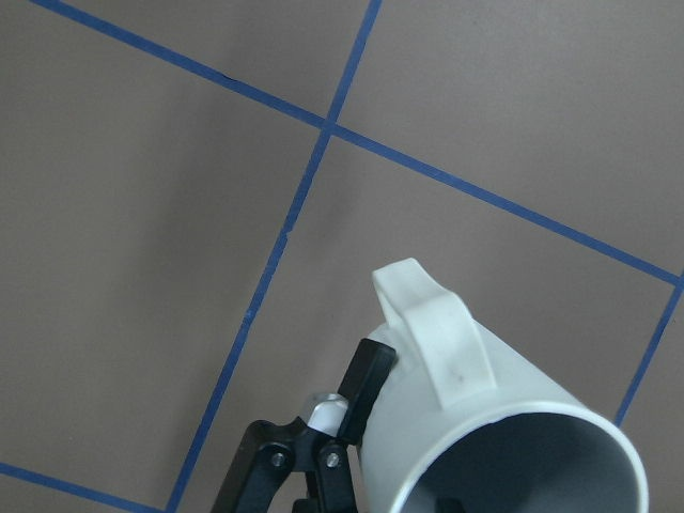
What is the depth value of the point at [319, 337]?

46.6cm

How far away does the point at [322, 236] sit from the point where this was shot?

45.5cm

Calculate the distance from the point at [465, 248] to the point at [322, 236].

13.7cm

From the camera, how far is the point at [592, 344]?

50.3cm

